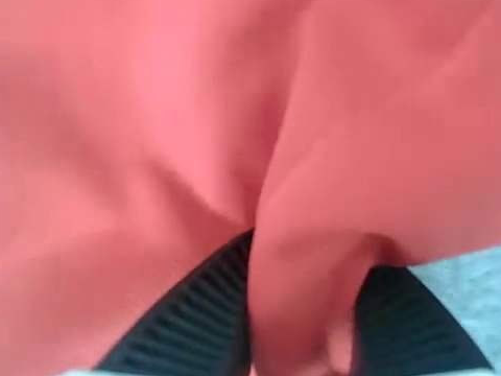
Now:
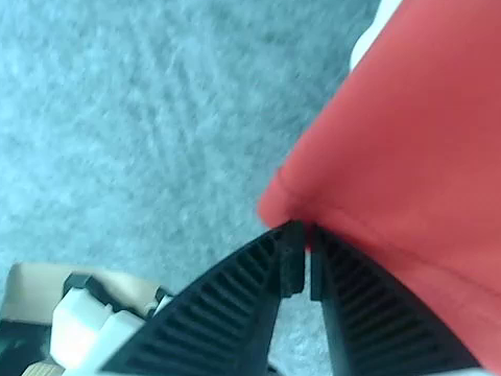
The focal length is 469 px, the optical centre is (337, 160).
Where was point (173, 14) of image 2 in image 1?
out of view
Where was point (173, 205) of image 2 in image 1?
out of view
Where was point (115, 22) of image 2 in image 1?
out of view
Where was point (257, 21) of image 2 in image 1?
out of view
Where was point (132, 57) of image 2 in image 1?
out of view
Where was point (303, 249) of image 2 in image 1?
moved
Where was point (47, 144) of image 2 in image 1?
out of view
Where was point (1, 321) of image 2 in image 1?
out of view
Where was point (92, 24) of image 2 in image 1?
out of view
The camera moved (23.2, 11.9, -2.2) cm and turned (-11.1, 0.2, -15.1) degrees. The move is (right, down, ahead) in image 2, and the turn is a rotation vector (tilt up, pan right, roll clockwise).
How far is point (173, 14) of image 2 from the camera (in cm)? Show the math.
In image 1: out of view, so can't triangulate
Depth by eye: about 15.6 cm
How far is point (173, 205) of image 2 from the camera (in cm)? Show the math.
In image 1: out of view, so can't triangulate
Depth by eye: about 20.4 cm
